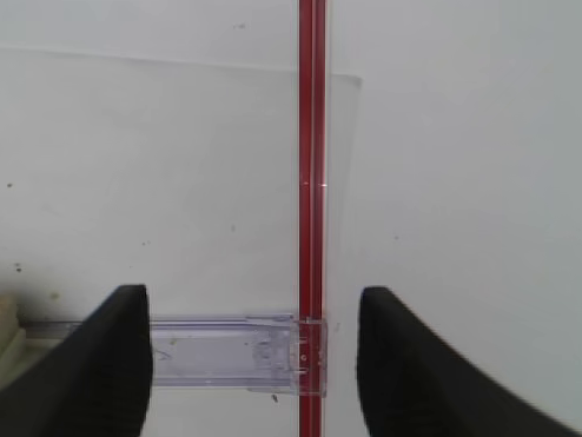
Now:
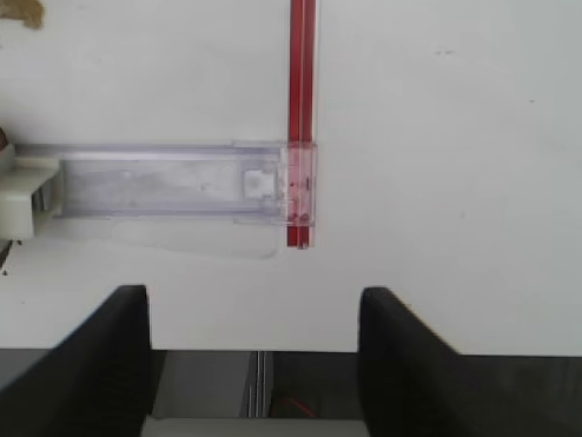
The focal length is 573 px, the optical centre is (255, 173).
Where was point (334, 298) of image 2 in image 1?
out of view
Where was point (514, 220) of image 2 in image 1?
out of view
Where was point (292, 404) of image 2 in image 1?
out of view
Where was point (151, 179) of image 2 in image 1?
out of view
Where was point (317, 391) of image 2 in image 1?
out of view
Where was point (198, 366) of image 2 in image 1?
out of view
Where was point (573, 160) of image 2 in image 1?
out of view
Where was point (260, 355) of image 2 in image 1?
out of view
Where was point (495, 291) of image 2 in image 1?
out of view
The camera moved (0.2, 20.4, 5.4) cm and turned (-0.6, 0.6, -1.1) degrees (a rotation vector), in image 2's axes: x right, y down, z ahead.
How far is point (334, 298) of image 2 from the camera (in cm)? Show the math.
In image 1: out of view, so can't triangulate
Depth by eye ≈ 27.4 cm
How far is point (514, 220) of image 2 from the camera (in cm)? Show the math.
In image 1: out of view, so can't triangulate
Depth by eye ≈ 26.0 cm
